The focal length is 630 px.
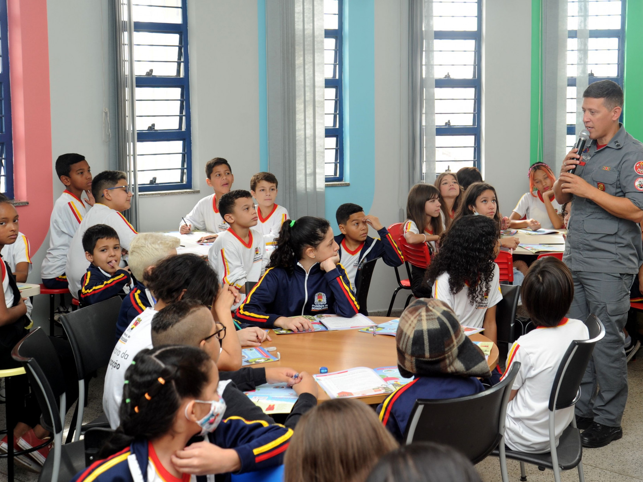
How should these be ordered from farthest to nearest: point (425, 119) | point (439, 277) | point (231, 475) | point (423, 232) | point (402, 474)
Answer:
point (425, 119) > point (423, 232) > point (439, 277) > point (231, 475) > point (402, 474)

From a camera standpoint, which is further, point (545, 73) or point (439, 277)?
point (545, 73)

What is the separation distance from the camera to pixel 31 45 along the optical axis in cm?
488

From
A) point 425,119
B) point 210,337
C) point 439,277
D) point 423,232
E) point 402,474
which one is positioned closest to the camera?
point 402,474

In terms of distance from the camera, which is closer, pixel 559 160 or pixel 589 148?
pixel 589 148

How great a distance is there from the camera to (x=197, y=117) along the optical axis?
569 centimetres

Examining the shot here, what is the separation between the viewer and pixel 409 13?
20.1ft

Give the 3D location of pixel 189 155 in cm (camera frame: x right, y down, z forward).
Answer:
(-123, -80, 583)

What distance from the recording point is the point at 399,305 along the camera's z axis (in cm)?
633

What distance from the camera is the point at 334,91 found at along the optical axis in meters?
6.39

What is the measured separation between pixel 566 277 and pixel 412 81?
164 inches

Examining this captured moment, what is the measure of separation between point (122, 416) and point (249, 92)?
483 cm

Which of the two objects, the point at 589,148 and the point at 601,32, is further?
the point at 601,32

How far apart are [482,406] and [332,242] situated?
1.55 metres

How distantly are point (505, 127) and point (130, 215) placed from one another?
393 centimetres

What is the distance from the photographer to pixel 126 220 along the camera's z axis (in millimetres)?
4703

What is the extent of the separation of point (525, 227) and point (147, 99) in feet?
11.7

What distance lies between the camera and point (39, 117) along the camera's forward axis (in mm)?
4951

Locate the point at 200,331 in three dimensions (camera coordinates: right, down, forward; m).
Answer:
(-0.35, 0.26, 1.81)

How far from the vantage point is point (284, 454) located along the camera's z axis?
1475mm

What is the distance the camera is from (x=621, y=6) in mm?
6863

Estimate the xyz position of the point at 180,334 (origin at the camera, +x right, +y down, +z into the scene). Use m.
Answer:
(-0.40, 0.26, 1.78)

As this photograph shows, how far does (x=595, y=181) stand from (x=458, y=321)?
183 centimetres
